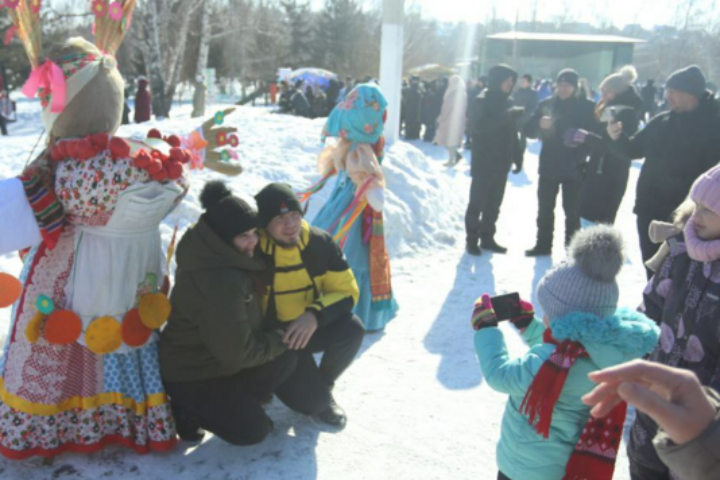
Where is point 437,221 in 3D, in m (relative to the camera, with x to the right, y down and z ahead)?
(0.83, -0.19, 6.64)

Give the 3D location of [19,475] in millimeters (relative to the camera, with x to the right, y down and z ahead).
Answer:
(-1472, 1018, 2412)

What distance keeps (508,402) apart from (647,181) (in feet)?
9.11

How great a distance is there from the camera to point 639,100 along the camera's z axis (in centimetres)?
561

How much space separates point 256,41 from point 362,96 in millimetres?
29748

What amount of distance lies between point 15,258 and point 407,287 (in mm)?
2985

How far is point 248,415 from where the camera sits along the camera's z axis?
8.71ft

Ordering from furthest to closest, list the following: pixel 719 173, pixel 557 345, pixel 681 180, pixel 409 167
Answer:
pixel 409 167 > pixel 681 180 > pixel 719 173 > pixel 557 345

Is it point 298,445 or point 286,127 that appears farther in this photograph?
point 286,127

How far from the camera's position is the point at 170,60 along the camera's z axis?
1600 centimetres

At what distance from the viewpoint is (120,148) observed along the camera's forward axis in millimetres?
2383

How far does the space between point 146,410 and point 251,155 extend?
4523mm

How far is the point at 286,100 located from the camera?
1743 centimetres

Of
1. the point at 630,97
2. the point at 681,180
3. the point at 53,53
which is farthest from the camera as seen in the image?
the point at 630,97

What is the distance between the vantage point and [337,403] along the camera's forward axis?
3229 mm

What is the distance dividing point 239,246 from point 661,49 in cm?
4615

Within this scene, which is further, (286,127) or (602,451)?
(286,127)

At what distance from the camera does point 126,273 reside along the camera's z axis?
257 centimetres

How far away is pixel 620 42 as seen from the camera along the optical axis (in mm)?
28834

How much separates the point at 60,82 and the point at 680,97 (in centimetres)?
359

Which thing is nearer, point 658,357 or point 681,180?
point 658,357

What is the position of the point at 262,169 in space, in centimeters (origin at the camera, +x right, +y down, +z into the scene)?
(-106, -76, 637)

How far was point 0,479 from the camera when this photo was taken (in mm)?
2374
